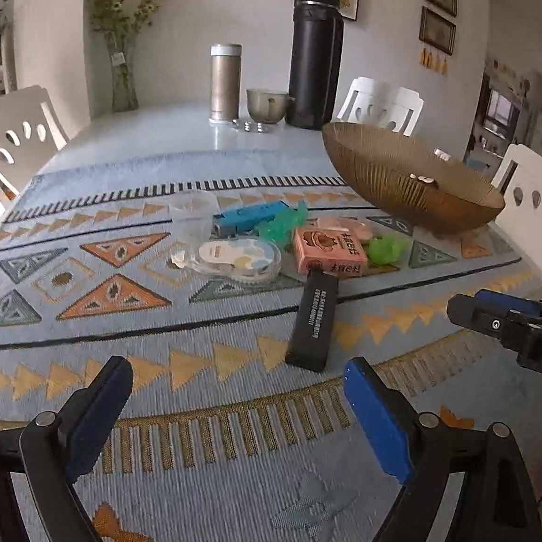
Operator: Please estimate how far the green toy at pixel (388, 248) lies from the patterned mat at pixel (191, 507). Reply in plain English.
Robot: The vector from the green toy at pixel (388, 248) to the patterned mat at pixel (191, 507) has a length of 23.8 centimeters.
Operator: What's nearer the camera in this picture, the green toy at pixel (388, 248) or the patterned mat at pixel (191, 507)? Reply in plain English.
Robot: In the comparison between the green toy at pixel (388, 248) and the patterned mat at pixel (191, 507), the closer to the camera is the patterned mat.
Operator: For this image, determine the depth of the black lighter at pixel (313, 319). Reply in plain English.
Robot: Relative to the camera, the black lighter at pixel (313, 319) sits at a depth of 17.1 centimeters.
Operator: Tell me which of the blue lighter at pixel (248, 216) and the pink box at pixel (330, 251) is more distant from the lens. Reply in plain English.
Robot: Given the blue lighter at pixel (248, 216) and the pink box at pixel (330, 251), the farther one from the lens is the blue lighter.
